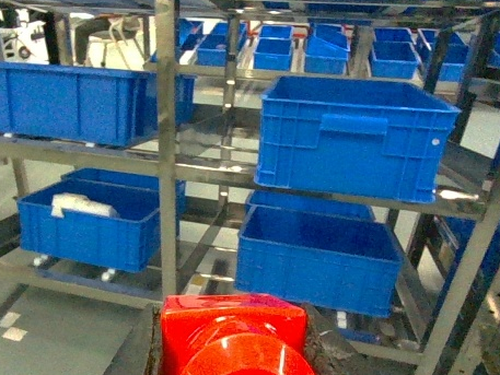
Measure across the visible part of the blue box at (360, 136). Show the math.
Actual size ≈ 30.7 cm
Edge pixels: (261, 126), (443, 146)
Size in the image = √((443 - 261)² + (146 - 126)²) = 183 px
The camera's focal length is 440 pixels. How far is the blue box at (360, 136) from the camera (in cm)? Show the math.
Depth = focal length × actual size / size in the image = 440 × 30.7 / 183 = 73.8 cm
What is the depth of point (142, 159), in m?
0.99
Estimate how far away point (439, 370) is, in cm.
115.9
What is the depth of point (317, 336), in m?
0.08
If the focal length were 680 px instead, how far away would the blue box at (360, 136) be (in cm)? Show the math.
Depth = focal length × actual size / size in the image = 680 × 30.7 / 183 = 114.1 cm
